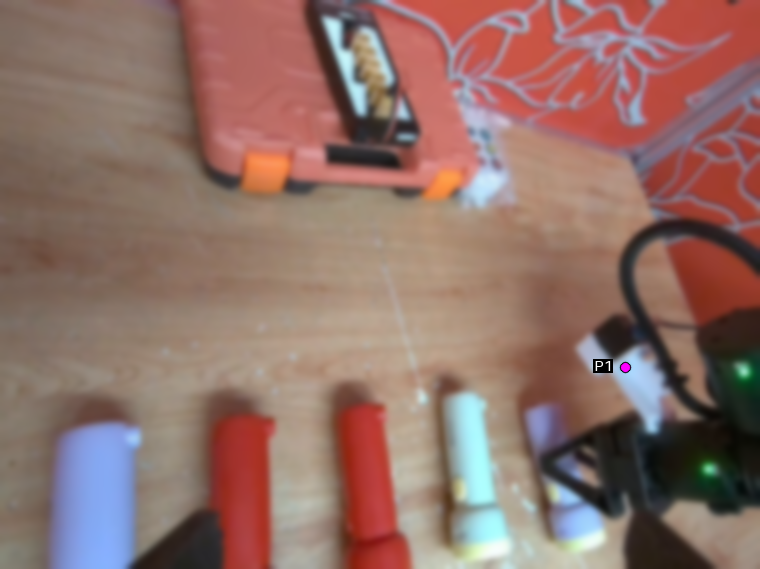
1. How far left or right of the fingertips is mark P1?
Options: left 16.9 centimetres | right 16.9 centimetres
right 16.9 centimetres
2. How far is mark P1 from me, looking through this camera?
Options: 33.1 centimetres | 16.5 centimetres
33.1 centimetres
